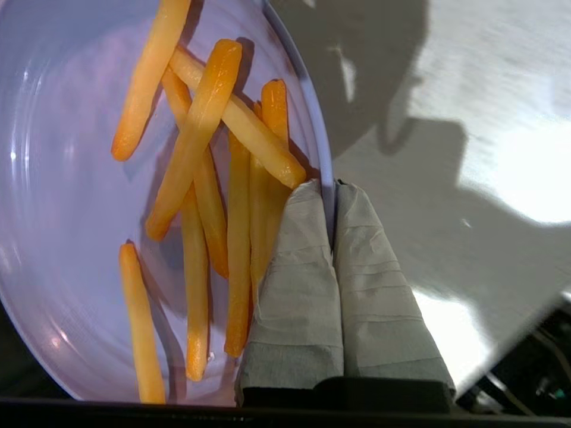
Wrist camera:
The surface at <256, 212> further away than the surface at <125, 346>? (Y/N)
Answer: N.
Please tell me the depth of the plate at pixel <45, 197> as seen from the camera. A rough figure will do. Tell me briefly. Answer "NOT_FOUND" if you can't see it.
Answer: The plate at pixel <45, 197> has a depth from the camera of 19 cm.
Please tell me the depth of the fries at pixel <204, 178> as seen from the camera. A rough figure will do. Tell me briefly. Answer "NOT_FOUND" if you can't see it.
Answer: The estimated depth of the fries at pixel <204, 178> from the camera is 15 cm.
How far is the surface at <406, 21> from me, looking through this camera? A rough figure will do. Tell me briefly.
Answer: In camera coordinates, the surface at <406, 21> has a depth of 21 cm.
